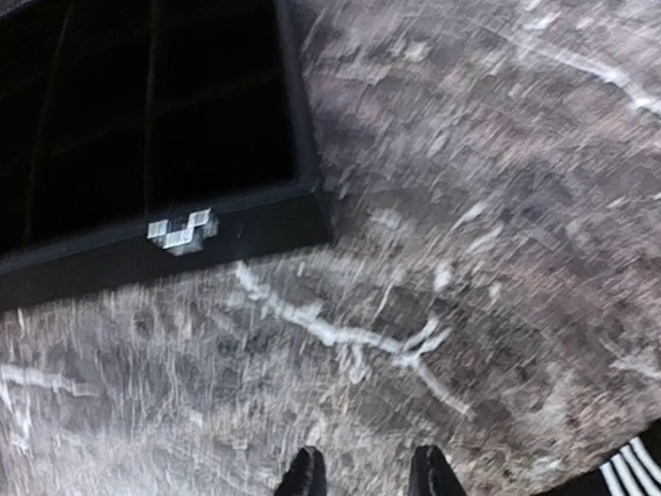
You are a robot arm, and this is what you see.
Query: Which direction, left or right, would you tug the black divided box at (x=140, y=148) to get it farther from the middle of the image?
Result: left
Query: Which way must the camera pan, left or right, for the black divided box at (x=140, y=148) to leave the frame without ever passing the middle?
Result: right
